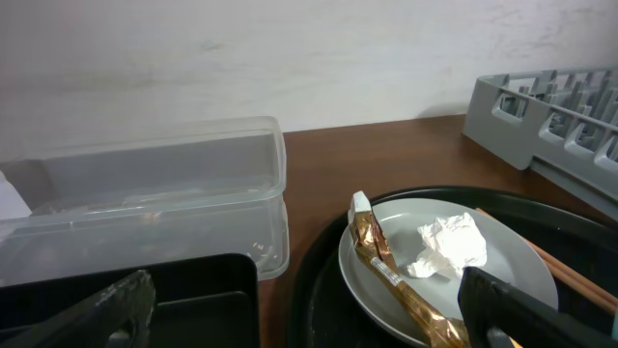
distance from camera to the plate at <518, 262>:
30.5 cm
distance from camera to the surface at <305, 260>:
30.9 cm
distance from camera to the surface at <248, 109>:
60.9 cm
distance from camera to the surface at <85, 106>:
55.5 cm
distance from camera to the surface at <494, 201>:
38.4 cm
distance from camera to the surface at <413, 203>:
38.2 cm
